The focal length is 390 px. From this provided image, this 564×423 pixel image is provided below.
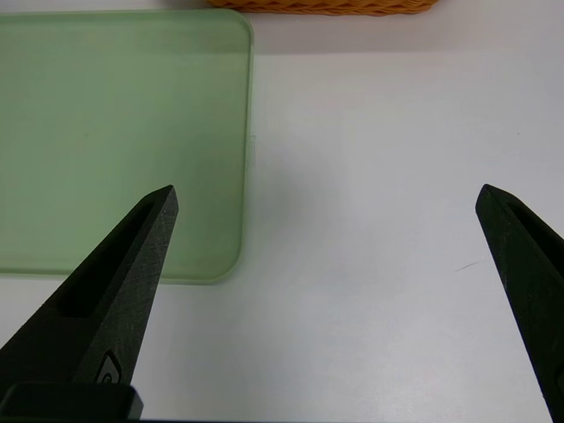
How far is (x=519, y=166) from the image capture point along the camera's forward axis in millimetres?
354

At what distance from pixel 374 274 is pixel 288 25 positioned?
26.2cm

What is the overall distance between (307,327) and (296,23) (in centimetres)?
29.9

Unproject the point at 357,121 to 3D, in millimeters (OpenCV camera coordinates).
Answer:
(73, -86, 376)

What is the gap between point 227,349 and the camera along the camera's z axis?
350 millimetres

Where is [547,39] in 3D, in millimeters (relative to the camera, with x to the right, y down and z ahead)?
(259, -167, 374)

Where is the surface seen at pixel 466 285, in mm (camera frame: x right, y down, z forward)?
(163, 65, 340)

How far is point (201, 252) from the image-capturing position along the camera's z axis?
0.366 meters

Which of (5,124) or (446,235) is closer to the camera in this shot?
(446,235)

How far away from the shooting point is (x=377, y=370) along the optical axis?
335 mm

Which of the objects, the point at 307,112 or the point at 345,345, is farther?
the point at 307,112

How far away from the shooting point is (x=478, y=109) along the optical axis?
0.367 m

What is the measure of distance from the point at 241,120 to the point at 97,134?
14.6 cm

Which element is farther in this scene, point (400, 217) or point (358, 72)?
point (358, 72)

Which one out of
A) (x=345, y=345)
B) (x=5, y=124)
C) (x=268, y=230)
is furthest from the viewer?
(x=5, y=124)

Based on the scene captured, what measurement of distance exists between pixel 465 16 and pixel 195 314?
0.389 metres

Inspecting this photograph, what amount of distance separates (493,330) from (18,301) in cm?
43.4

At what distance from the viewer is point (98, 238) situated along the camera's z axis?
0.378m

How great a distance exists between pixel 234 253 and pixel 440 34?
294 mm

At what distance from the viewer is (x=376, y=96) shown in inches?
14.90

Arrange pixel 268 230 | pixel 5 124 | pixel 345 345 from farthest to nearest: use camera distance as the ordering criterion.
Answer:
1. pixel 5 124
2. pixel 268 230
3. pixel 345 345

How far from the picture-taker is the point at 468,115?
1.203ft

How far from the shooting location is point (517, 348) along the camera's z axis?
12.87 inches
